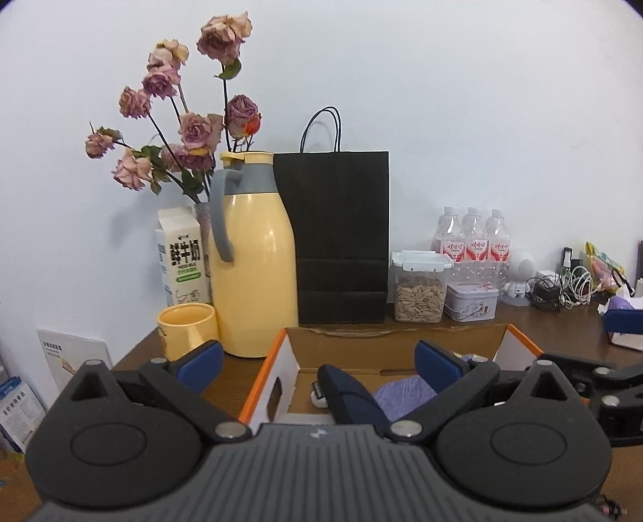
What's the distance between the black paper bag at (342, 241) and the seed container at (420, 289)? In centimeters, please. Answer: 17.5
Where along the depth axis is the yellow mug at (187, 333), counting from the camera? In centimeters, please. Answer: 38.4
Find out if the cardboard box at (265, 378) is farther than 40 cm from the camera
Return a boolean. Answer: false
